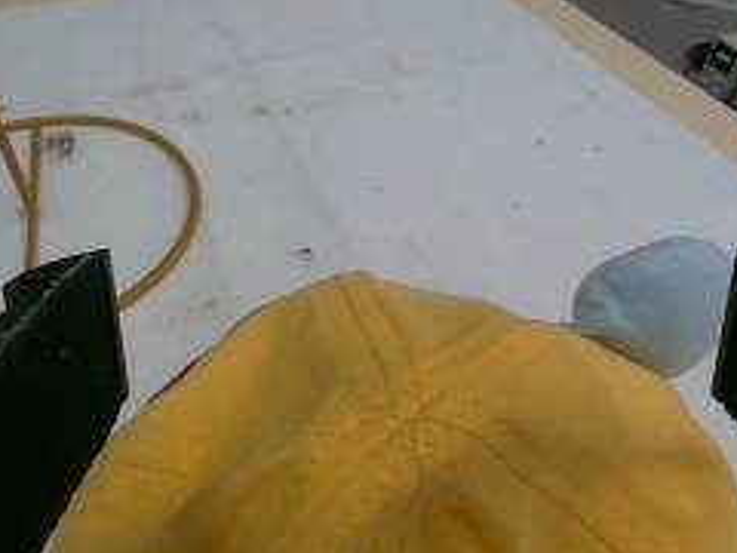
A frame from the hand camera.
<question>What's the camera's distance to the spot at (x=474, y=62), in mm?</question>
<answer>~434 millimetres</answer>
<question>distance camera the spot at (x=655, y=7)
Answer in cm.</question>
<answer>~203.1 centimetres</answer>
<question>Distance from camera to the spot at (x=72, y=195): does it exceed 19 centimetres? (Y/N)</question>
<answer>Y</answer>
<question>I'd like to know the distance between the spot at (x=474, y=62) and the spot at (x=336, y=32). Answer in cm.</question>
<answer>~9.8 centimetres</answer>
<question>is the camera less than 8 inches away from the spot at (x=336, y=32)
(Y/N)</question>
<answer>N</answer>
